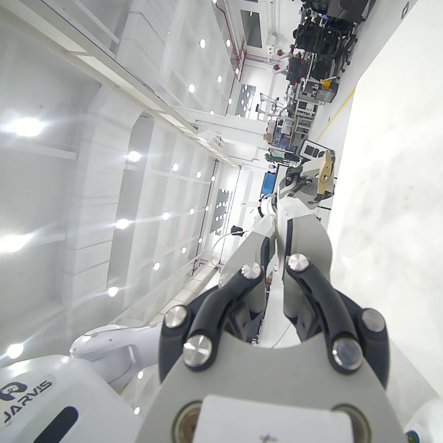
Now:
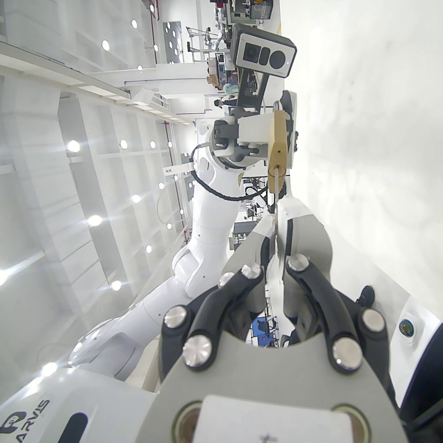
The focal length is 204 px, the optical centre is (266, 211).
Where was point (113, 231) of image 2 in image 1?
[133, 238]
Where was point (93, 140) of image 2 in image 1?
[152, 156]
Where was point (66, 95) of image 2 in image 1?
[146, 115]
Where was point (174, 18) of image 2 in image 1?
[252, 83]
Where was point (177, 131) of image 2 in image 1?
[223, 169]
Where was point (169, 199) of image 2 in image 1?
[194, 226]
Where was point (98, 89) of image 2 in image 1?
[173, 118]
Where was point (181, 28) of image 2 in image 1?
[255, 92]
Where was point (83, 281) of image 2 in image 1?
[87, 275]
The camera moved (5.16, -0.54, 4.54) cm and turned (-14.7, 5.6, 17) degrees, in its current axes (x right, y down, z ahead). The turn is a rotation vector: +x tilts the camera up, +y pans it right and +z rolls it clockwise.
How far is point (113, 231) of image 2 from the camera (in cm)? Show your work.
Same point in image 1: (133, 238)
Lens distortion: too large to triangulate
Depth by eye ≈ 390.8 cm
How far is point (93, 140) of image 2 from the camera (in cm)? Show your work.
Same point in image 1: (152, 156)
Lens distortion: too large to triangulate
Depth by eye ≈ 350.6 cm
